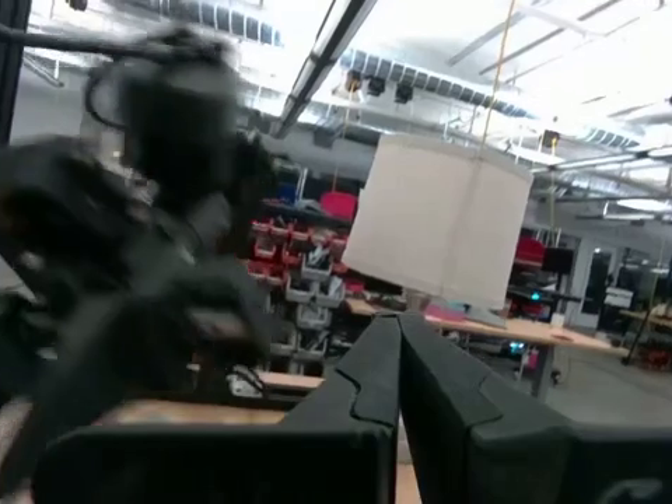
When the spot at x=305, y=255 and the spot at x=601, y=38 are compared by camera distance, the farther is the spot at x=601, y=38.
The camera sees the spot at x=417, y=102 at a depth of four hundred thirty-one centimetres.
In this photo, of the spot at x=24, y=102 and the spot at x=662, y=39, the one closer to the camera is the spot at x=662, y=39.
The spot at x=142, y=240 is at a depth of twenty-one centimetres.
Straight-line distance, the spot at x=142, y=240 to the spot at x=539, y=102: four hundred sixty-three centimetres.
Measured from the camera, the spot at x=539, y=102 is four hundred fifteen centimetres away.
